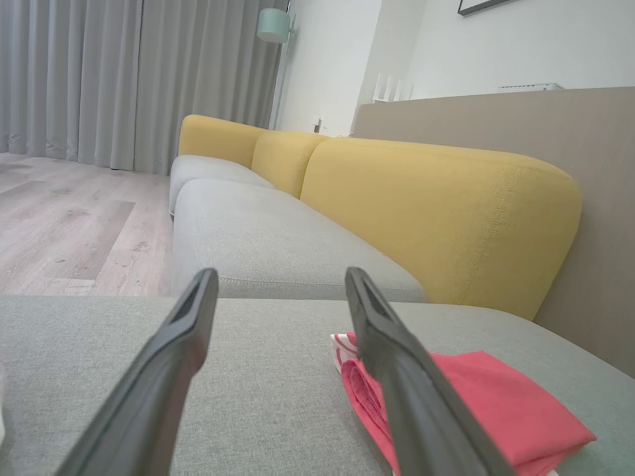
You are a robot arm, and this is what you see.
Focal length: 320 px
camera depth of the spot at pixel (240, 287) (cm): 57.6
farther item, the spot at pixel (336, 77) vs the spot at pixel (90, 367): spot at pixel (336, 77)
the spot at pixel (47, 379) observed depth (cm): 21.3
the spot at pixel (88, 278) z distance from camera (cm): 102.8
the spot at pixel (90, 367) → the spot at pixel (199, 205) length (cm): 81.7
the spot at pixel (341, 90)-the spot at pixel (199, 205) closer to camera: spot at pixel (199, 205)
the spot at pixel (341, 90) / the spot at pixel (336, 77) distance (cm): 15.4
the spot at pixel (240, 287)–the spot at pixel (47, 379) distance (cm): 36.9
